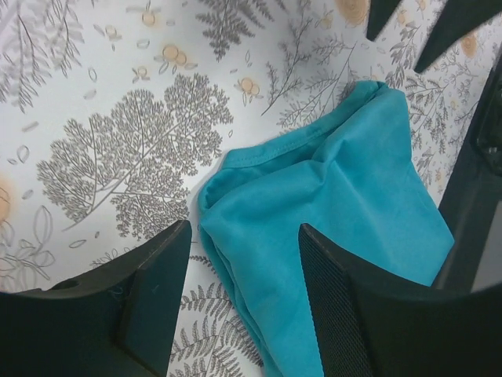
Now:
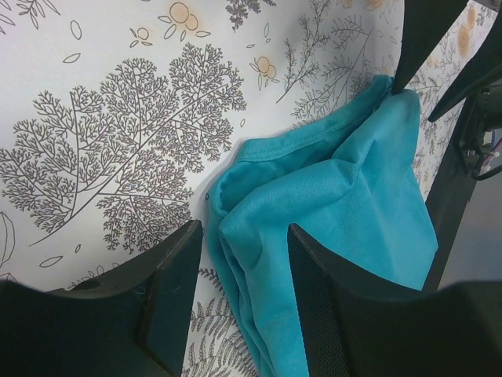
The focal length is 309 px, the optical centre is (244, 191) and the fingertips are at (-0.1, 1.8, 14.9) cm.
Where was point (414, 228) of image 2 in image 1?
[419, 222]
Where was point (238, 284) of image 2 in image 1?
[229, 272]
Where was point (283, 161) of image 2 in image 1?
[267, 166]
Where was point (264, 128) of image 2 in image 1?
[251, 137]
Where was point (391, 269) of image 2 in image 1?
[386, 260]
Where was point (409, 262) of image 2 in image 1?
[413, 255]
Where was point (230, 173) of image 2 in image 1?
[215, 178]
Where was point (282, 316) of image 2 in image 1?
[269, 300]
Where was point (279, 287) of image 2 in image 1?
[263, 274]
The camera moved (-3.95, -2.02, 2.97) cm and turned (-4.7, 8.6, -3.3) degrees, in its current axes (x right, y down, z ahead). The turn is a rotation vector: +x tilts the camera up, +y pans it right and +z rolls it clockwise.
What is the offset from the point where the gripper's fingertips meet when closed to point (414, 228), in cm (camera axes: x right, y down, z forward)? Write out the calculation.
Same point in image 1: (419, 222)
Lens distortion: small
Without the rotation = (419, 222) rotated by (4.7, -8.6, 3.3) degrees = (360, 203)
Parallax in x = 360 - 414 = -54 px
Pixels from centre = 360 - 244 = 116 px
Depth = (focal length * move right - pixels from centre * move ahead) / parallax = (309 * (-3.95) - 116 * 2.97) / (-54) = (-1220.55 - 344.52) / (-54) = -1565.07 / (-54) = 29.0 cm
Right of the camera: about 16.2 cm
Down from the camera: about 3.5 cm
From the fingertips = (right, down, depth) - fingertips = (16.2, 3.5, 29.0) - (-0.1, 1.8, 14.9) = (16.3, 1.7, 14.1) cm
Between the fingers? no
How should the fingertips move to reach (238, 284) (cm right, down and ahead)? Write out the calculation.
Same point in image 1: (229, 272)
Lens distortion: small
Without the rotation = (229, 272) rotated by (4.7, -8.6, 3.3) degrees = (179, 244)
Parallax in x = 179 - 238 = -59 px
Pixels from centre = 179 - 244 = -65 px
Depth = (focal length * move right - pixels from centre * move ahead) / parallax = (309 * (-3.95) - (-65) * 2.97) / (-59) = (-1220.55 - (-193.05)) / (-59) = -1027.5 / (-59) = 17.4 cm
Right of the camera = (x - centre x) * depth / focal length = (238 - 244) * 17.4 / 309 = -0.3 cm
Down from the camera = (y - centre y) * depth / focal length = (284 - 191) * 17.4 / 309 = 5.2 cm
From the fingertips = (right, down, depth) - fingertips = (-0.3, 5.2, 17.4) - (-0.1, 1.8, 14.9) = (-0.2, 3.4, 2.5) cm
Between the fingers? no
